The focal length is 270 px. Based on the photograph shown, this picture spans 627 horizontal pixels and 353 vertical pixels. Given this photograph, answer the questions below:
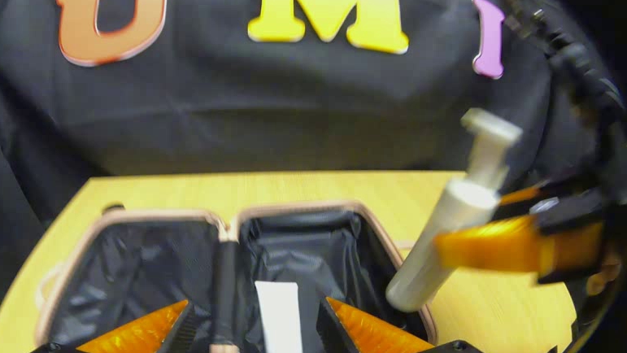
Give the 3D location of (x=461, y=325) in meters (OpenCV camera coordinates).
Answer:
(0.249, 0.247, 0.288)

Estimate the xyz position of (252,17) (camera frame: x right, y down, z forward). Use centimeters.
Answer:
(-9.9, -36.2, 41.0)

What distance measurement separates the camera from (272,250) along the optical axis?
371 millimetres

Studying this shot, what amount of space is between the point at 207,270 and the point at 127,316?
12.4cm

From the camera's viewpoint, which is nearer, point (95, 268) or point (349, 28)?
point (95, 268)

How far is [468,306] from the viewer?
322 mm

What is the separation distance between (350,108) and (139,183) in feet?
1.712

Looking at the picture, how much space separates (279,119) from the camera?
538 millimetres

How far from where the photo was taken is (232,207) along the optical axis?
478 millimetres

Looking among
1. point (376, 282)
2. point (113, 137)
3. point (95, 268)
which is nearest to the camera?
point (95, 268)

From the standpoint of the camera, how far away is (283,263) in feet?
1.151

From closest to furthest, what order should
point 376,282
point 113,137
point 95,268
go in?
point 95,268
point 376,282
point 113,137

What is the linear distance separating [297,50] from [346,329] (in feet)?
1.701

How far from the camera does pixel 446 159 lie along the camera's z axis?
27.52 inches

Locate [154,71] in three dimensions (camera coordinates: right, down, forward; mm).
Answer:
(-305, -254, 407)

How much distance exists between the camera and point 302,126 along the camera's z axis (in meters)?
0.558

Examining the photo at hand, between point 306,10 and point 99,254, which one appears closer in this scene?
point 99,254

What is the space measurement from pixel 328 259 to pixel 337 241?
4.8 cm

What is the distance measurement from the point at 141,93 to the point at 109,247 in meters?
0.359

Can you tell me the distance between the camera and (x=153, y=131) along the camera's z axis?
18.79 inches

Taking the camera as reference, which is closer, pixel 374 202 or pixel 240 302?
pixel 240 302

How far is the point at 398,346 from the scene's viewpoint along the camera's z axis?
0.083 meters

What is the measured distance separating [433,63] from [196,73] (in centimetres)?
53.5
